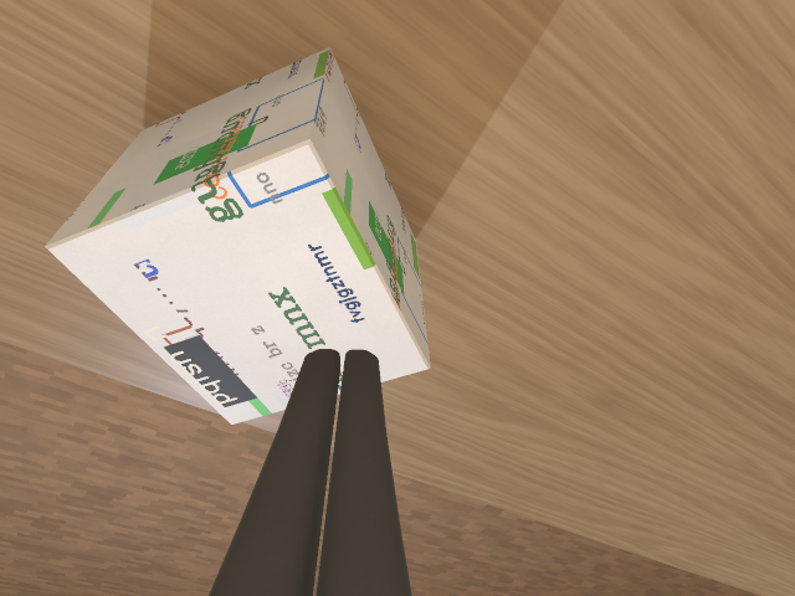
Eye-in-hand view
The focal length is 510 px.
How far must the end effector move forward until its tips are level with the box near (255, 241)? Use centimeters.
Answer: 4.0 cm
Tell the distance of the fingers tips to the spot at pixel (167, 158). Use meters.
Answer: 0.090 m
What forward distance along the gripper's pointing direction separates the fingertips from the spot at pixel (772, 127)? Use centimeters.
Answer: 12.5 cm
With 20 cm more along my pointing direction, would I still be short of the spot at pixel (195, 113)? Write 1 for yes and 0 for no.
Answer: 0
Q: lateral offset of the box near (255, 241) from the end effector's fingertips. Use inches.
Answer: left 1.0 in
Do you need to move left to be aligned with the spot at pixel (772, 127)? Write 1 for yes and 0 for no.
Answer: 0
